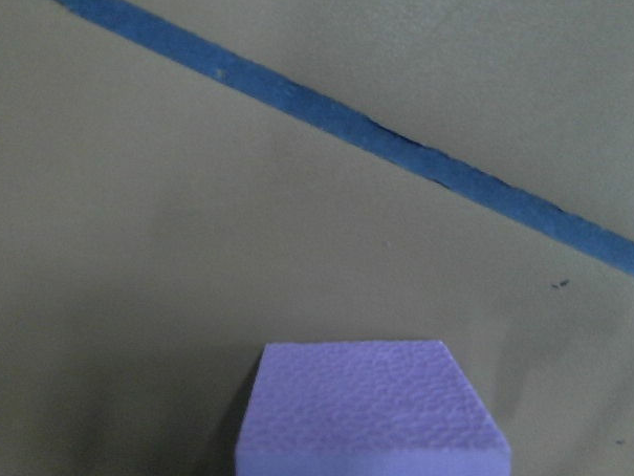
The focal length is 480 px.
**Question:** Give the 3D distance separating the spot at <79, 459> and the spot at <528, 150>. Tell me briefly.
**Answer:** Estimated: 18.6 cm.

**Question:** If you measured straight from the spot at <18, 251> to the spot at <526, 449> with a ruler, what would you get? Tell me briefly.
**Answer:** Just about 18.6 cm.

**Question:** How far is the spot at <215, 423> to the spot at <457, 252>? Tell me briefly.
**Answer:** I'd say 10.2 cm.

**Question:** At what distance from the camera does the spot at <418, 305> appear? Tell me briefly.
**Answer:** That's 16.2 cm.

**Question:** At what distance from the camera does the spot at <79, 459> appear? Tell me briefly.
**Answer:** About 17.3 cm from the camera.

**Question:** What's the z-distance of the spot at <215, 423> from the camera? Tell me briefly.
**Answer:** The camera is 17.0 cm from the spot at <215, 423>.

